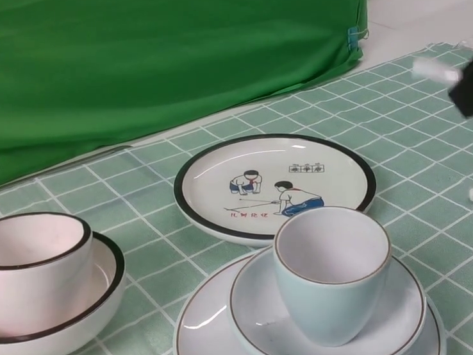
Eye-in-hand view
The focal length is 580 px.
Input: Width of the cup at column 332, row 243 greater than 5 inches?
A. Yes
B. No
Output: B
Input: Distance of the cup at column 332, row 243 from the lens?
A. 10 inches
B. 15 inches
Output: B
